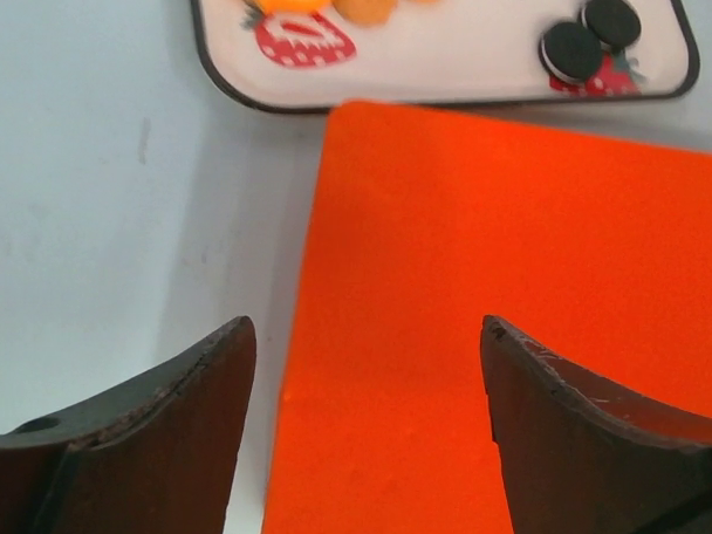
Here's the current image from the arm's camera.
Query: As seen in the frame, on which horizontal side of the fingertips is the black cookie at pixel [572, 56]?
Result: Right
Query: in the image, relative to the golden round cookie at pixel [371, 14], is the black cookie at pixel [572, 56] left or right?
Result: Right
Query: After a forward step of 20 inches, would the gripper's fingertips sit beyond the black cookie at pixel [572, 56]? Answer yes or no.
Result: Yes
